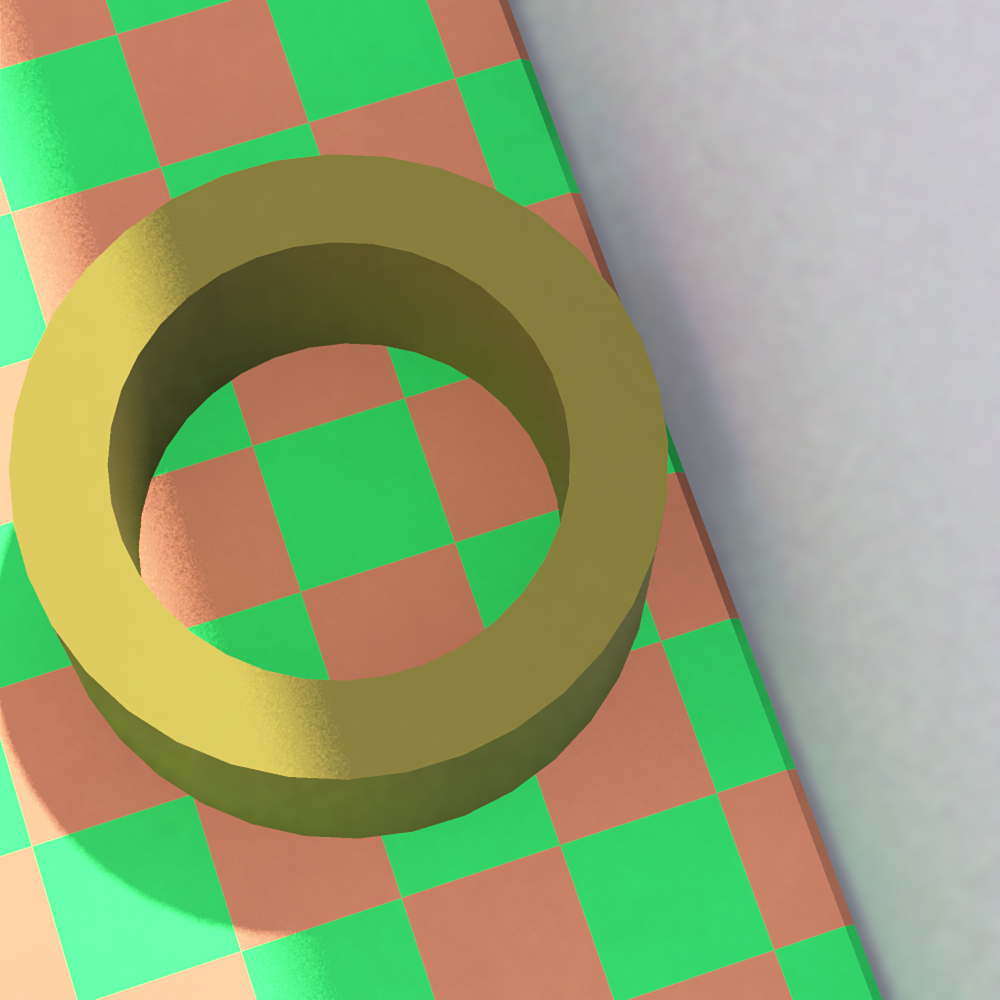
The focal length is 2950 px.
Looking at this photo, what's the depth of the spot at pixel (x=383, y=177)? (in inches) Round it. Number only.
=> 20
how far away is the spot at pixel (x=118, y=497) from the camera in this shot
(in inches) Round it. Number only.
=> 20
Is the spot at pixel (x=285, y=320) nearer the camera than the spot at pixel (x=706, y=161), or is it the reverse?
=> spot at pixel (x=706, y=161)
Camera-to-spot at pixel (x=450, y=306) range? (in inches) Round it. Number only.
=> 20
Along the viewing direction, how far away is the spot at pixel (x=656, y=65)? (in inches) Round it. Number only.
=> 18
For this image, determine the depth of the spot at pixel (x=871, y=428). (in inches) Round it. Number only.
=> 16
